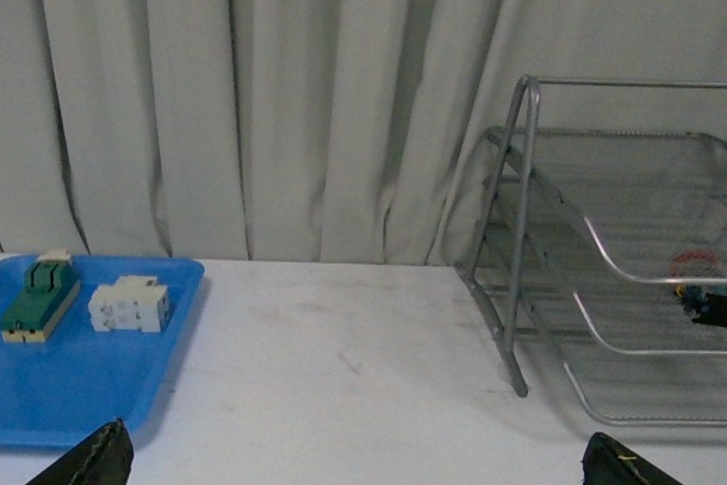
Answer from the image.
how far is the white rectangular block at pixel (129,304) from the green-and-cream switch at pixel (38,297) in real life
10.7 centimetres

Before I do anything, I need to know how wide the white rectangular block at pixel (129,304) is.
8.5 centimetres

What's the camera's distance to the green-and-cream switch at pixel (38,297)?
61.2 centimetres

Guess how far the white rectangular block at pixel (129,304) is from the lens.
59.6 centimetres

